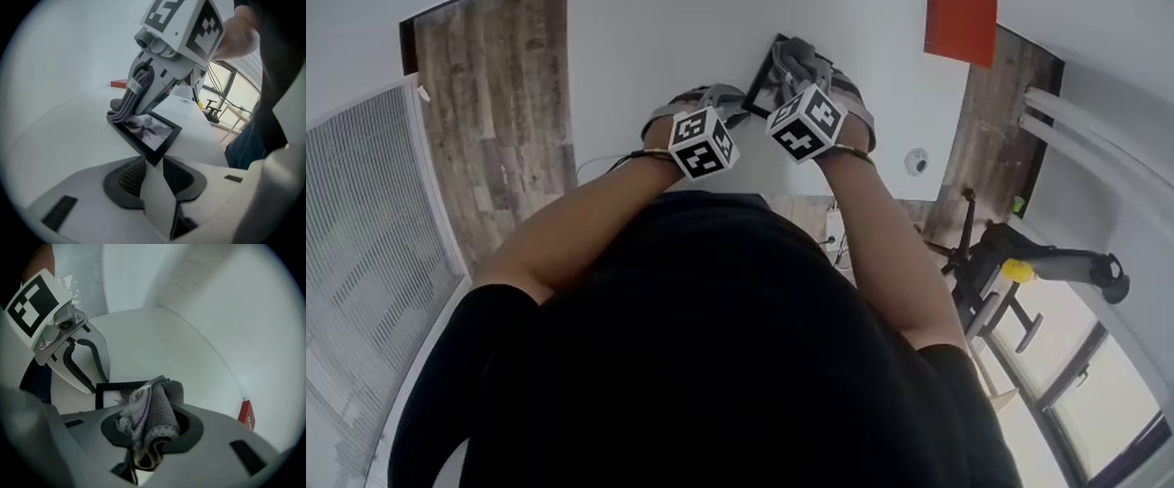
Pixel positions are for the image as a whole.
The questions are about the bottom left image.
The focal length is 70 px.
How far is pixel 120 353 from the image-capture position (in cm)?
18.1

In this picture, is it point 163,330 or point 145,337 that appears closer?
point 145,337

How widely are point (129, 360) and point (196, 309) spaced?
378 mm

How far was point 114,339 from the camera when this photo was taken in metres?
0.20

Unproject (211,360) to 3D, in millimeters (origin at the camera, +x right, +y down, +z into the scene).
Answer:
(223, -15, 233)

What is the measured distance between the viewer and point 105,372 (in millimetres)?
124

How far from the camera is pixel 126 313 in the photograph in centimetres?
28.3

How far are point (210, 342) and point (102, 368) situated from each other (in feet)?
1.36

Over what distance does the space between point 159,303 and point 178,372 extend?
0.52 m

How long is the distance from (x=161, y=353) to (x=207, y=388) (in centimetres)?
17.3

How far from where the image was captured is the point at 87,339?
8.9 centimetres

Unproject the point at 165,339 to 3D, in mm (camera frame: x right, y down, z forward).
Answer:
(42, -89, 237)

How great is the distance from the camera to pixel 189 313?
0.996ft

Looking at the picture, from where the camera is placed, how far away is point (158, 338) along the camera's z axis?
9.11 inches

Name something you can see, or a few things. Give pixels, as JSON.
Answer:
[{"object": "bunched grey cloth", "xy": [151, 418]}]

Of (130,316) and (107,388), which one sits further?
(130,316)

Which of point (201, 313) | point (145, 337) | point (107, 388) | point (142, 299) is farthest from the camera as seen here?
point (142, 299)

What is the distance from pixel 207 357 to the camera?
0.24 m
